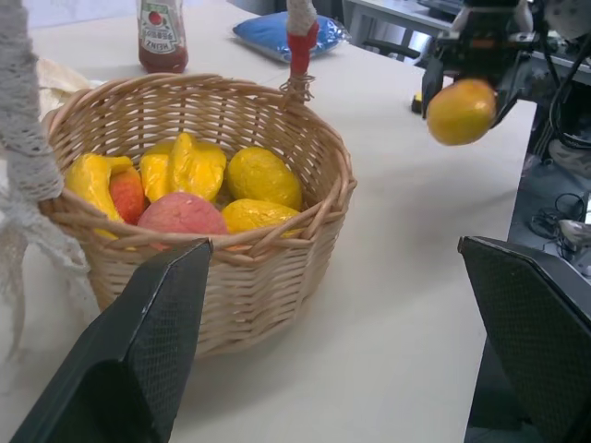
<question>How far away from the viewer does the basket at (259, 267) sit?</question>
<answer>17.7 centimeters</answer>
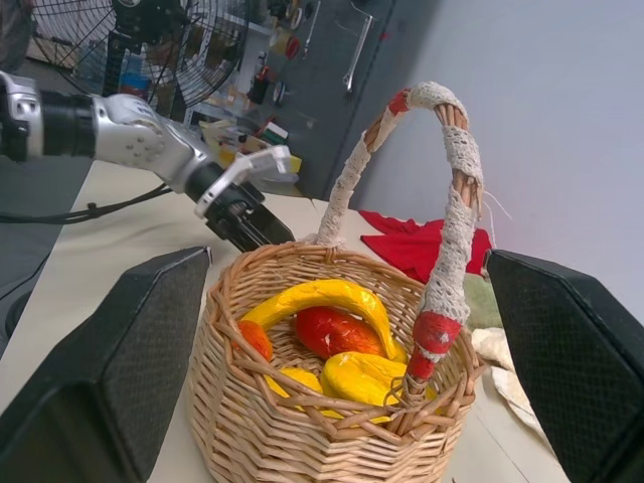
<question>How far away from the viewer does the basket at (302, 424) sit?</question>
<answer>18.7 centimeters</answer>
